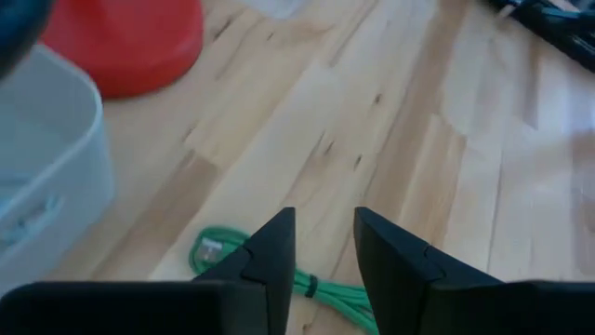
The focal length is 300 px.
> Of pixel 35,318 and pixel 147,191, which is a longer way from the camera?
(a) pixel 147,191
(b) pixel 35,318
a
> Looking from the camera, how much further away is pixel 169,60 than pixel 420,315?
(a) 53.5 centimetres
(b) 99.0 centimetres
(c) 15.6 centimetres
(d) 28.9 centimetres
c
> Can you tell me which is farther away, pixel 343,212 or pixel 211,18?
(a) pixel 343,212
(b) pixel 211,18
b
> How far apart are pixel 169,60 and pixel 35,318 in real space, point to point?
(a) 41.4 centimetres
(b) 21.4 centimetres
b
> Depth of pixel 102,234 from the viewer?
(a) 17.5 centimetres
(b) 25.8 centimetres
a
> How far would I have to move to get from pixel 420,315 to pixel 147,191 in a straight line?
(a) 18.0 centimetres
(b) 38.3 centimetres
a
